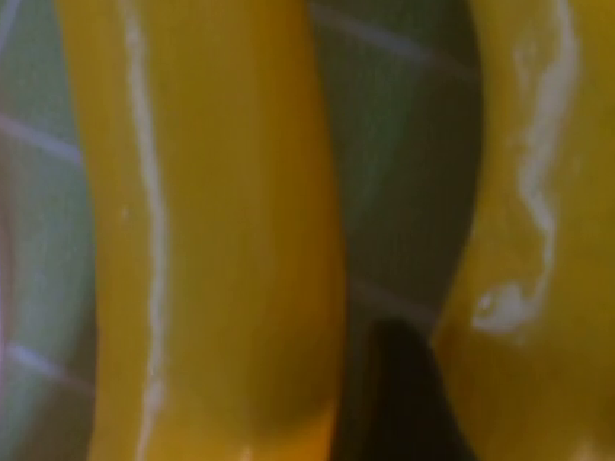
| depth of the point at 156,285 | 11.8 cm |
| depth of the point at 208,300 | 11.7 cm |
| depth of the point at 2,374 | 16.2 cm |
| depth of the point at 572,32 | 10.8 cm |
